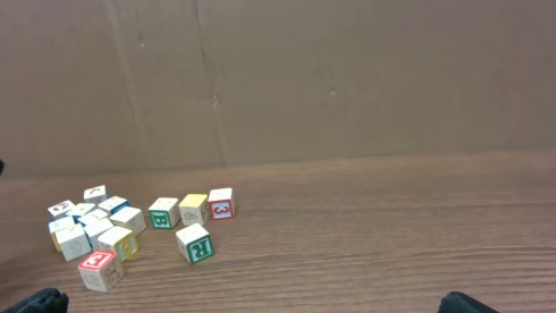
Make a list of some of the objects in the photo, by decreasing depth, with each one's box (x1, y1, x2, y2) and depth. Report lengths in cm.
white letter block: [83, 185, 108, 204], 53.9 cm
white letter block: [48, 200, 74, 220], 50.9 cm
white letter block: [67, 203, 96, 222], 50.6 cm
white letter block: [99, 196, 129, 215], 50.2 cm
white letter block: [77, 209, 108, 227], 48.4 cm
white letter block: [209, 188, 236, 220], 48.3 cm
white letter block: [149, 197, 180, 229], 47.8 cm
white letter block: [49, 217, 75, 252], 47.4 cm
white letter block: [179, 194, 210, 226], 47.4 cm
white letter block: [109, 206, 146, 236], 46.8 cm
white letter block: [84, 218, 113, 249], 44.9 cm
white letter block: [56, 223, 92, 261], 44.3 cm
white letter block: [98, 226, 138, 261], 42.8 cm
white letter block: [176, 223, 214, 263], 40.5 cm
white letter block: [78, 251, 124, 291], 37.9 cm

